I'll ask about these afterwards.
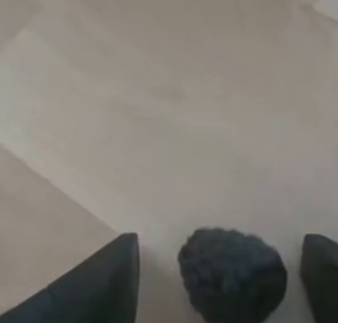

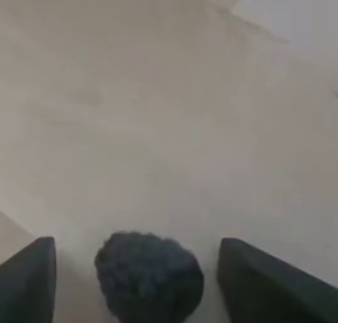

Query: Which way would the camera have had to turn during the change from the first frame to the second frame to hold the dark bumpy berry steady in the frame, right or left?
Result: Left.
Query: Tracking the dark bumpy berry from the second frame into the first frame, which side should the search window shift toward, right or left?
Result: Right.
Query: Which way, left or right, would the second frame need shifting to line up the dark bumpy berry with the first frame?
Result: Right.
